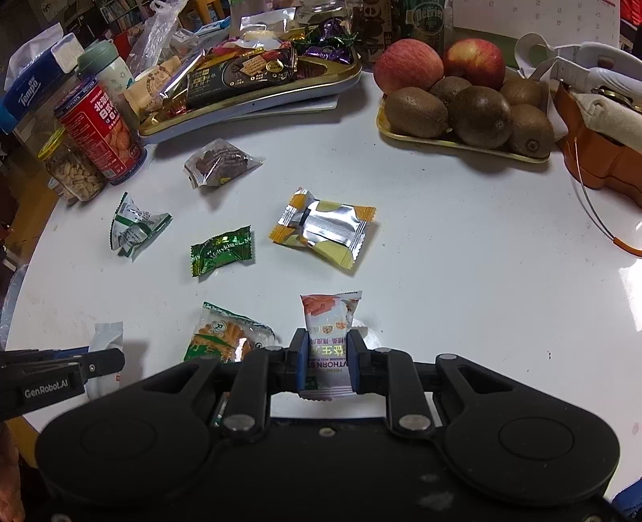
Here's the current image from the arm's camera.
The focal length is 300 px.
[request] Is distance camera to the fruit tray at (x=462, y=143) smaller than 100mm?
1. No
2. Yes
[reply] 1
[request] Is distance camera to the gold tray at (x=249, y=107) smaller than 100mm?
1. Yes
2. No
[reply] 2
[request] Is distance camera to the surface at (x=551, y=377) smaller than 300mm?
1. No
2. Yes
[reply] 2
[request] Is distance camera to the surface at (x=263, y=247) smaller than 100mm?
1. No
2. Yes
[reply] 1
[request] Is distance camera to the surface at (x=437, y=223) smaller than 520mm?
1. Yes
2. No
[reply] 1
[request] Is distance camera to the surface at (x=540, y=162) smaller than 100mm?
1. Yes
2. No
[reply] 2
